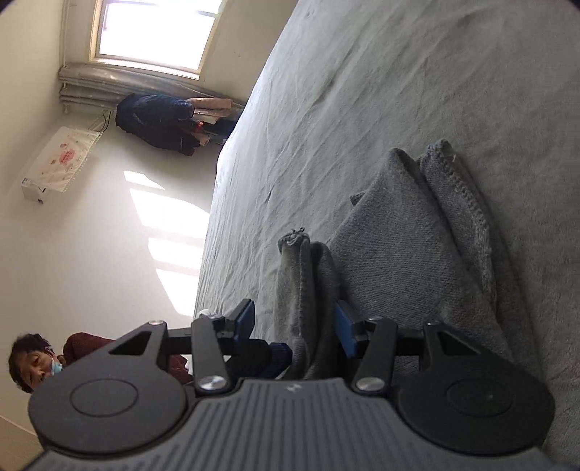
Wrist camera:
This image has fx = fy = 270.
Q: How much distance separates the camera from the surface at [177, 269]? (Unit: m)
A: 1.99
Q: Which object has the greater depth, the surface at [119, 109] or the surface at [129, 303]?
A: surface at [119, 109]
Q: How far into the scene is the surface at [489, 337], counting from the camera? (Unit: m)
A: 0.08
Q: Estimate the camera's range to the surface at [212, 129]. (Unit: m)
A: 2.50
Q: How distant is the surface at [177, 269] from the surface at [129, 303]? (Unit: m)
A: 0.48
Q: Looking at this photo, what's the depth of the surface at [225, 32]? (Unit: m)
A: 1.83
